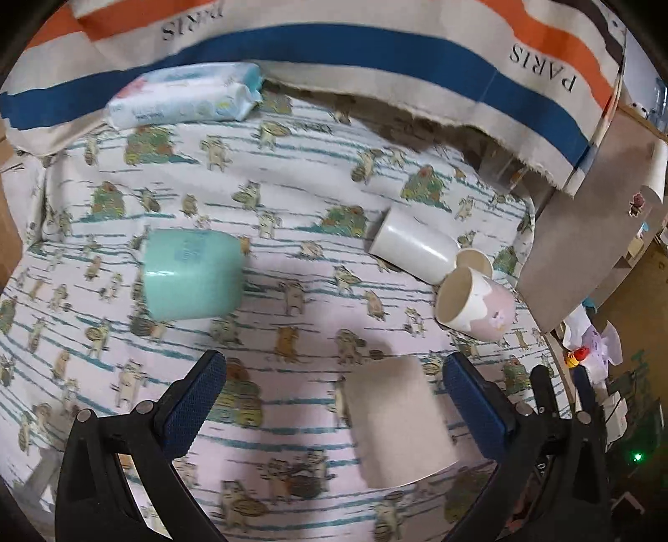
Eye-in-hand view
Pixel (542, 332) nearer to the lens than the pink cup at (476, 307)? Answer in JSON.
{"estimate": false}

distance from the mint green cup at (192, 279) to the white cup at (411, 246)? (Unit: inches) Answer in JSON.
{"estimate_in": 10.6}

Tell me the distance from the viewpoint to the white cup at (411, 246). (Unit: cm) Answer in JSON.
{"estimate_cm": 33.5}

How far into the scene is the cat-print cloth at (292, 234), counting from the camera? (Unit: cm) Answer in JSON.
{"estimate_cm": 37.1}

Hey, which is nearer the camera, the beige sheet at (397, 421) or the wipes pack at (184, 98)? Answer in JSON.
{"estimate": "beige sheet"}

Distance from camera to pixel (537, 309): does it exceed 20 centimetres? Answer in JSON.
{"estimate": true}

